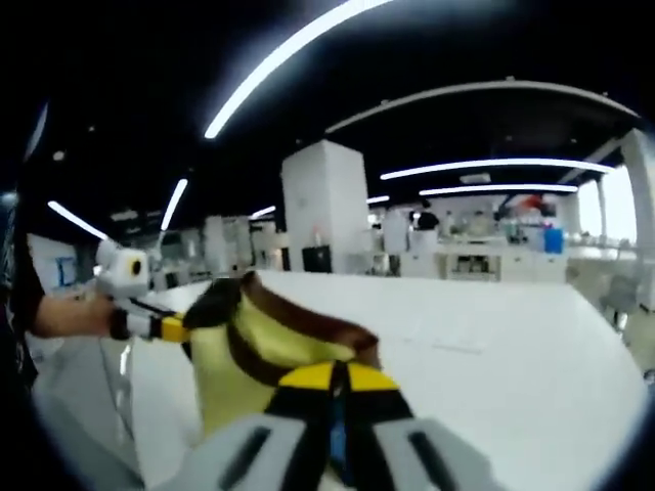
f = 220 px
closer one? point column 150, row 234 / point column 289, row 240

Point column 289, row 240.

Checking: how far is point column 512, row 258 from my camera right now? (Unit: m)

About 1.63 m.

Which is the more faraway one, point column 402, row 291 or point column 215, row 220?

Point column 215, row 220.

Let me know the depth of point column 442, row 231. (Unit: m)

About 5.03 m.

